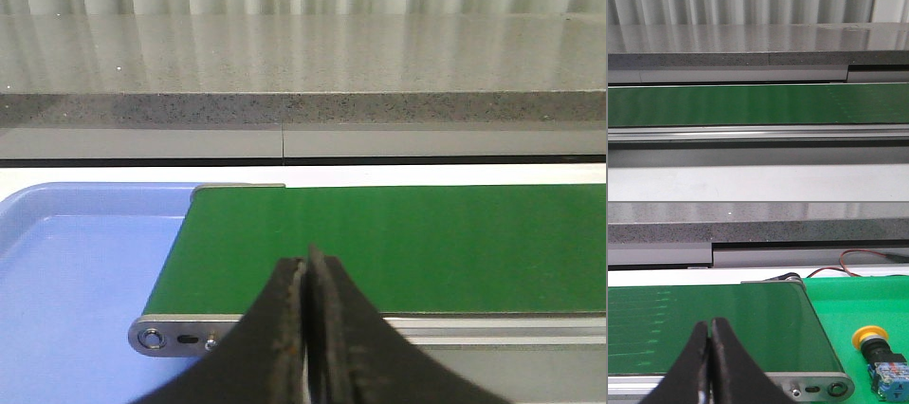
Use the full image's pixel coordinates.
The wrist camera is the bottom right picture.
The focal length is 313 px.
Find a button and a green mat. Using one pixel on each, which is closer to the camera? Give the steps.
Button: pixel (883, 358), depth ≈ 28.6 cm
Green mat: pixel (870, 304), depth ≈ 40.2 cm
Compare the depths: 28.6 < 40.2
Closer: button
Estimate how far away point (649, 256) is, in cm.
53.7
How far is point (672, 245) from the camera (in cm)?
52.5
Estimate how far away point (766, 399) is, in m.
0.07
